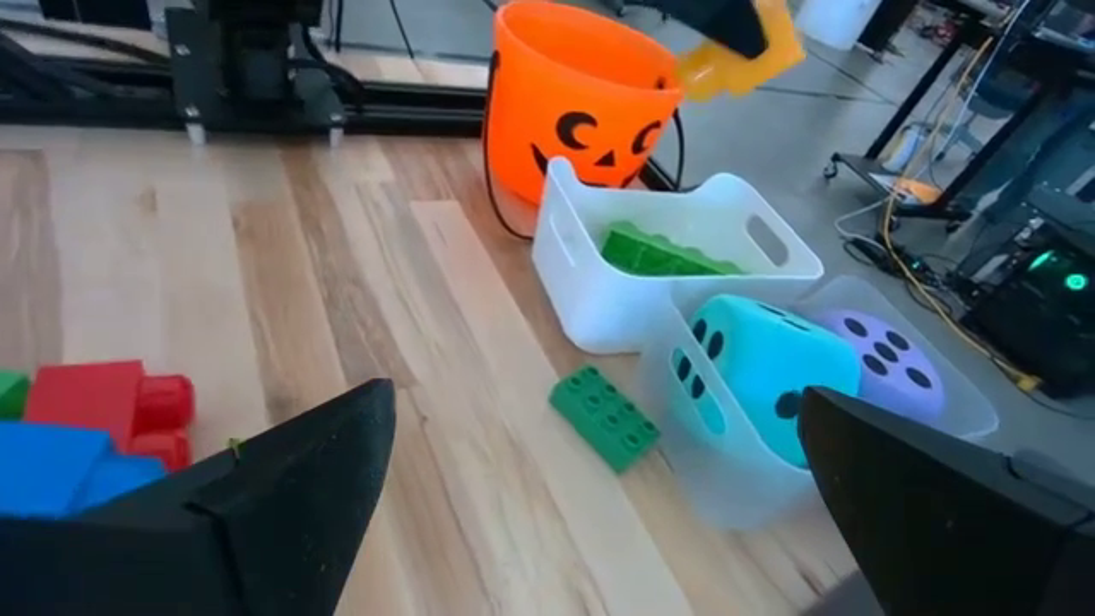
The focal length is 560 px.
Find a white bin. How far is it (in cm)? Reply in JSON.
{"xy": [716, 219], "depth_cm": 49.6}
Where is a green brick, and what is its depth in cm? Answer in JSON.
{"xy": [606, 418], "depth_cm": 33.0}
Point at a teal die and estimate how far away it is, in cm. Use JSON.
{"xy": [777, 356], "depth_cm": 29.9}
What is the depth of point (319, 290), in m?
0.367
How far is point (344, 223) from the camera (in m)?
0.422
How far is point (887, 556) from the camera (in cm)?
8.4
